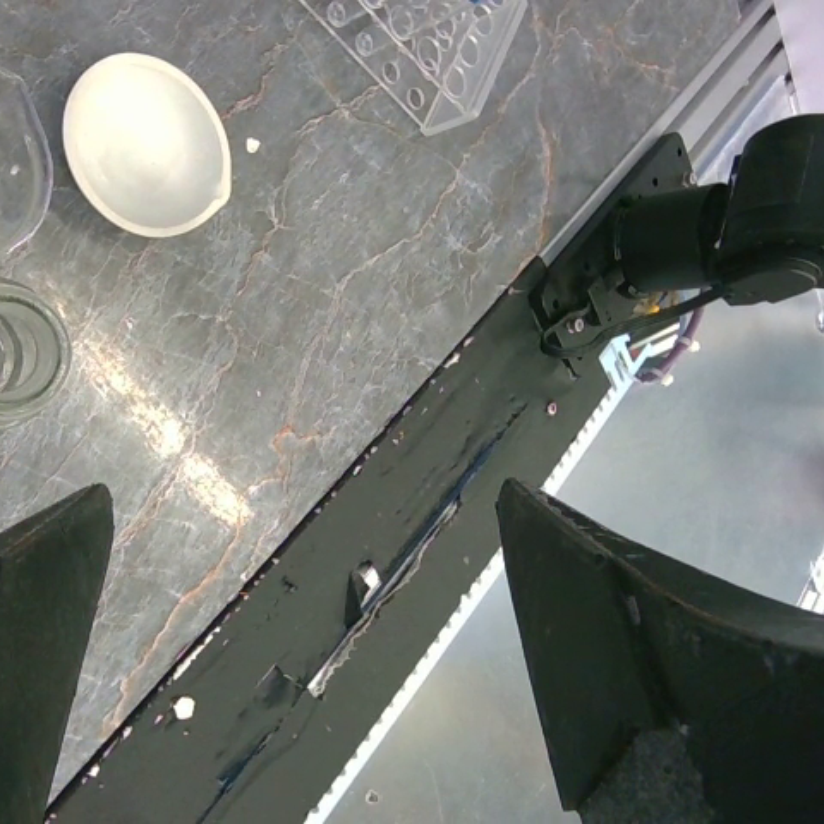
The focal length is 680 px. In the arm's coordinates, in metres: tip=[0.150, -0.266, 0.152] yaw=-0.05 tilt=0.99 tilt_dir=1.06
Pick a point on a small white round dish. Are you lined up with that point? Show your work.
Small white round dish: pixel (143, 136)
Going straight down, the gripper lands at: (107, 451)
Gap right in the image ≈ 0.011 m
Gap up in the image ≈ 0.122 m
Image right, in the arm's axes = (cos(yaw), sin(yaw)) = (cos(-0.05), sin(-0.05)) = (0.999, -0.050)
Image up, in the arm's axes = (-sin(yaw), cos(yaw)) = (0.050, 0.999)
Move = gap right × image right + gap up × image up = 0.011 × (0.999, -0.050) + 0.122 × (0.050, 0.999) = (0.017, 0.121) m
Goal = tip + move = (0.150, -0.266) + (0.017, 0.121) = (0.167, -0.145) m
Length of the move = √(0.017² + 0.121²) = 0.122 m
Lined up (within 0.02 m)? 0.122 ≥ 0.02, so no
